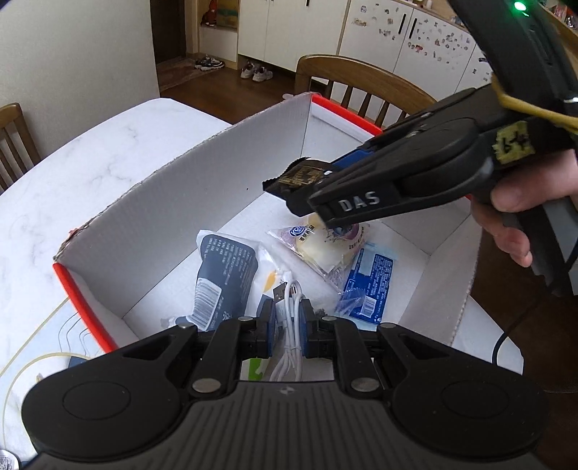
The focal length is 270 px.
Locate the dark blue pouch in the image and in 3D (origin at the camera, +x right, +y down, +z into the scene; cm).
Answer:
(224, 278), at (-4.2, 2.6, 17.9)

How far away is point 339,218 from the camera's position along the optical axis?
124mm

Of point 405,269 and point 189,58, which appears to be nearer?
point 405,269

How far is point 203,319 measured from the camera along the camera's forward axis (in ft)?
0.509

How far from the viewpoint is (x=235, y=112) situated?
1.750m

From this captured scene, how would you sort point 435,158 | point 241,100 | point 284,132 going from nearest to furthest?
point 435,158
point 284,132
point 241,100

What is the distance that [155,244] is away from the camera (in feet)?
0.665

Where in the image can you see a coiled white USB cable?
(289,325)

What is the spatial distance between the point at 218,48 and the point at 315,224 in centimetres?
274.4

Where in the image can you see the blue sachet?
(372, 282)

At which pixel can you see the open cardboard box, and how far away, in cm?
(202, 203), 22.7 cm

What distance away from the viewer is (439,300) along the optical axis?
0.588 feet

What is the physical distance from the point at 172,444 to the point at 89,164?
1.363 feet

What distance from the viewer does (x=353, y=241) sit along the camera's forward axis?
236mm

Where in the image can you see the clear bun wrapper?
(318, 246)

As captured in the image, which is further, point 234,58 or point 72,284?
point 234,58

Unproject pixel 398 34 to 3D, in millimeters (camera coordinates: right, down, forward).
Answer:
(668, -1235, 1160)

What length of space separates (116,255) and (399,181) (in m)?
0.184

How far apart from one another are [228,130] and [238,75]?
95.83 inches

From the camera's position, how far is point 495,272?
48.76 inches

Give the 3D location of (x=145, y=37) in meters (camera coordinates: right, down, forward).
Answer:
(-0.573, -0.827, 0.752)

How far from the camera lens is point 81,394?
0.044 metres
